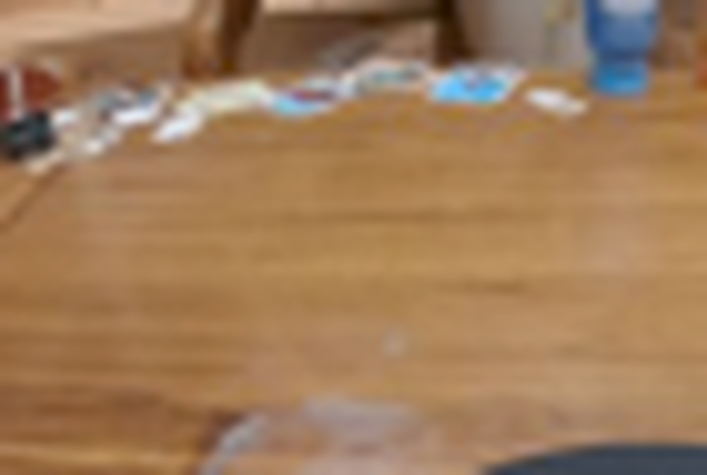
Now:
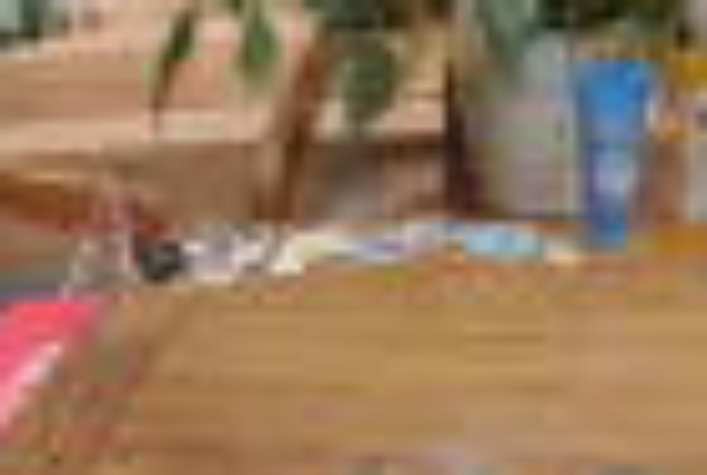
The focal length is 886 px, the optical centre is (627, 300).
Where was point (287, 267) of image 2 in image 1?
[178, 131]
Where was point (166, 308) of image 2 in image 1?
[12, 195]
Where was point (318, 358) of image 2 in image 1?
[178, 253]
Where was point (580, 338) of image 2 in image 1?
[573, 214]
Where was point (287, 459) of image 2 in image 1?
[92, 416]
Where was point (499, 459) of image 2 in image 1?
[423, 416]
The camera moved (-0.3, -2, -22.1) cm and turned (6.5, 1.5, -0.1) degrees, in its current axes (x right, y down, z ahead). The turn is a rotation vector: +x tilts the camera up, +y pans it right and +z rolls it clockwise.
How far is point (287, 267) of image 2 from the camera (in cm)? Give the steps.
In image 1: (178, 131)
Lens distortion: too large to triangulate
Depth by eye ≈ 71.0 cm
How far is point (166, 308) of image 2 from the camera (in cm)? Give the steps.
In image 1: (12, 195)
Lens distortion: too large to triangulate
Depth by eye ≈ 63.2 cm
